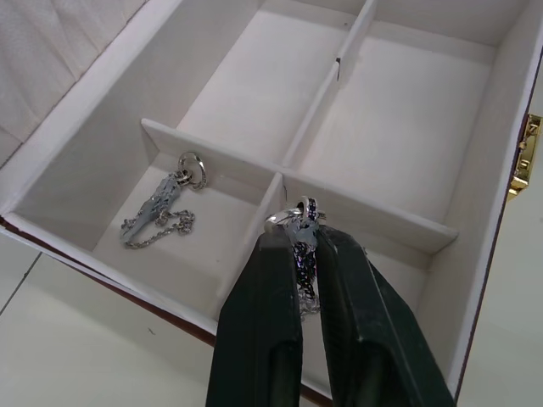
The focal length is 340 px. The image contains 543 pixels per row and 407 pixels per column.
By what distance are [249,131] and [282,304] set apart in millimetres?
148

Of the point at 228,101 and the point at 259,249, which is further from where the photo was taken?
the point at 228,101

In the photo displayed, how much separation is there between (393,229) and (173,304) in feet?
0.33

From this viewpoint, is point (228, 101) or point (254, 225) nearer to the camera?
point (254, 225)

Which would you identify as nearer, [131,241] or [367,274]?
[367,274]

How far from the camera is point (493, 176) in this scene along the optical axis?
0.426ft

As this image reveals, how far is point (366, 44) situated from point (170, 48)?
0.12 m

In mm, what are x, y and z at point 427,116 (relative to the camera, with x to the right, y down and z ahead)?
(91, -50, 193)

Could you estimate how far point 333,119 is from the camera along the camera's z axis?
0.20m

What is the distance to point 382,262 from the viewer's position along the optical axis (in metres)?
0.16

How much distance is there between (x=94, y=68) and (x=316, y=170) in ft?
0.40

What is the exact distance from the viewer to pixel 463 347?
4.11 inches

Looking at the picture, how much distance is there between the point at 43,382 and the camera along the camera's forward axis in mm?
158

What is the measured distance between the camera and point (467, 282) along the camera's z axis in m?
0.12

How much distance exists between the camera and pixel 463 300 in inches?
4.43

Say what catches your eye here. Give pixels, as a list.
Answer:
- chain (304, 254)

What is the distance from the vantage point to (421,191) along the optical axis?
0.575 feet

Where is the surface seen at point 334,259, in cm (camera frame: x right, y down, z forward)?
(1.5, 1.3, 7.7)
